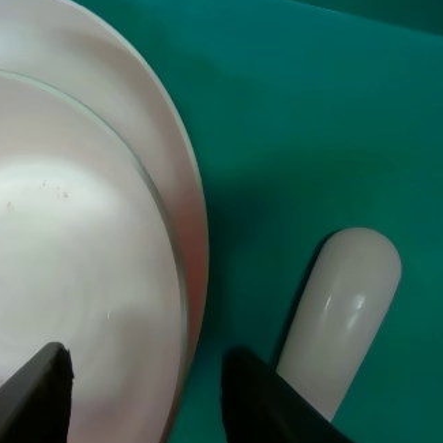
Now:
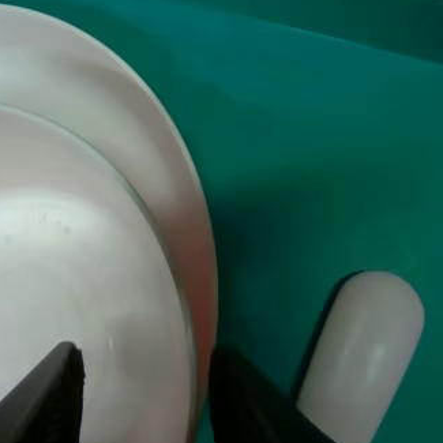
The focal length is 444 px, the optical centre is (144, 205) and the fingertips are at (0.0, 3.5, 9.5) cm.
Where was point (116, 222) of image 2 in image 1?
[116, 191]
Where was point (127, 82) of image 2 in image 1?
[125, 56]
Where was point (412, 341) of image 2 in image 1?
[390, 290]
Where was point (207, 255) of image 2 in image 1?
[202, 237]
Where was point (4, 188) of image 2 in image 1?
[5, 157]
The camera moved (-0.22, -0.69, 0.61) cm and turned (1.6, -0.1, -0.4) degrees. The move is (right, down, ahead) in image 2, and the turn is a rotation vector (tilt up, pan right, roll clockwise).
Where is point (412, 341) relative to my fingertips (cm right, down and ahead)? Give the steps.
In image 1: (390, 290)
Lens distortion: small
With the camera's turn undone = (390, 290) rotated by (-1.6, 0.1, 0.4) degrees = (392, 305)
Parallax in y = 305 - 341 = -36 px
Pixels from centre = 305 - 205 = 100 px
Depth = (focal length * move down - pixels from centre * move ahead) / parallax = (444 * (-0.69) - 100 * 0.61) / (-36) = (-306.36 - 61) / (-36) = -367.36 / (-36) = 10.2 cm
Right of the camera = (x - centre x) * depth / focal length = (412 - 144) * 10.2 / 444 = 6.2 cm
Down from the camera = (y - centre y) * depth / focal length = (341 - 205) * 10.2 / 444 = 3.1 cm
From the fingertips = (right, down, depth) - fingertips = (6.2, 3.1, 10.2) - (0.0, 3.5, 9.5) = (6.2, -0.4, 0.7) cm
Between the fingers? no
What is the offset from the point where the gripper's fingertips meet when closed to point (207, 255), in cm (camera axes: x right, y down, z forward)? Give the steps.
In image 1: (202, 237)
Lens distortion: small
With the camera's turn undone = (202, 237) rotated by (-1.6, 0.1, 0.4) degrees = (203, 250)
Parallax in y = 250 - 255 = -5 px, too small to triangulate
Depth ≈ 12.7 cm
Right of the camera = (x - centre x) * depth / focal length = (207 - 144) * 12.7 / 444 = 1.8 cm
Down from the camera = (y - centre y) * depth / focal length = (255 - 205) * 12.7 / 444 = 1.4 cm
From the fingertips = (right, down, depth) - fingertips = (1.8, 1.4, 12.7) - (0.0, 3.5, 9.5) = (1.8, -2.1, 3.2) cm
Between the fingers? no
